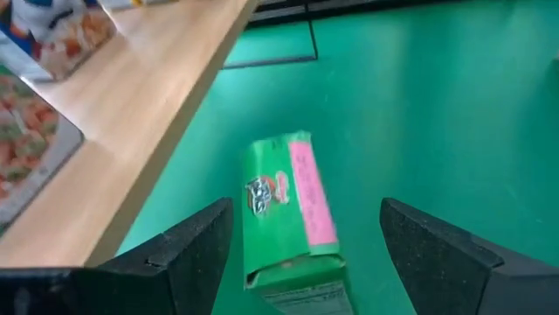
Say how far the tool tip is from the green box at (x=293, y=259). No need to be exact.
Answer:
about 2cm
